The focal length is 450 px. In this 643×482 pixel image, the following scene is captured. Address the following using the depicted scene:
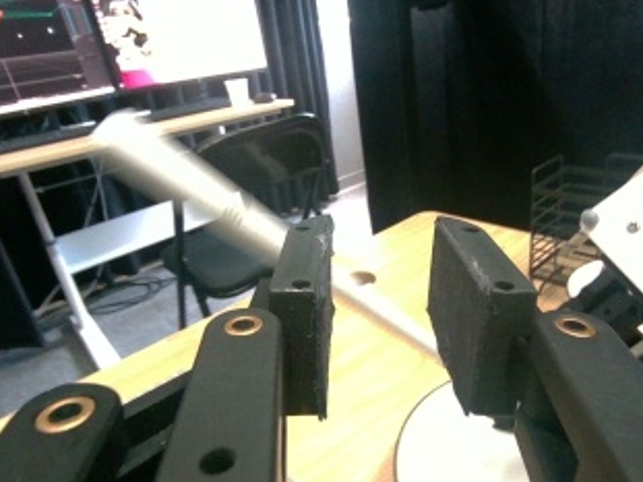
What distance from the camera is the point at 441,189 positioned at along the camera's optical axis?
171.7cm

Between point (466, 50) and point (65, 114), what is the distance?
5.011 feet

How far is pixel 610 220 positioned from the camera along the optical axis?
16.9 cm

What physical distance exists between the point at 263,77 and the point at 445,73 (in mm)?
1106

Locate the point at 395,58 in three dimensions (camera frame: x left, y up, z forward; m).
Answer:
(-0.248, 0.603, 1.477)

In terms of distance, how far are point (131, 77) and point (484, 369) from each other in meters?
1.879

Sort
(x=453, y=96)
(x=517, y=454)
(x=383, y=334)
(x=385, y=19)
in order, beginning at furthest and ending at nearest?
(x=453, y=96), (x=385, y=19), (x=383, y=334), (x=517, y=454)

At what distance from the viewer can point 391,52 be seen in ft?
4.829

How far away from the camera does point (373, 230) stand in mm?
1760

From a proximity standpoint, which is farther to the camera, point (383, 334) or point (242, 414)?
point (383, 334)

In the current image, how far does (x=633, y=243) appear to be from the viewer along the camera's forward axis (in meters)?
0.161

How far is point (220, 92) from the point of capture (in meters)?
2.133

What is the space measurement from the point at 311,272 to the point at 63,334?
6.689 feet

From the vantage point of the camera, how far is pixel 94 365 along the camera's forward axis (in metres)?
1.592

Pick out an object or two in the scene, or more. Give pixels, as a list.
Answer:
- blurred chopstick (182, 178)

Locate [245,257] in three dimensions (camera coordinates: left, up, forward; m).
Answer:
(0.195, -0.042, 1.164)

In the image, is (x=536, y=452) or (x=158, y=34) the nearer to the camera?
(x=536, y=452)

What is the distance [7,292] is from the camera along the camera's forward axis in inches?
57.41
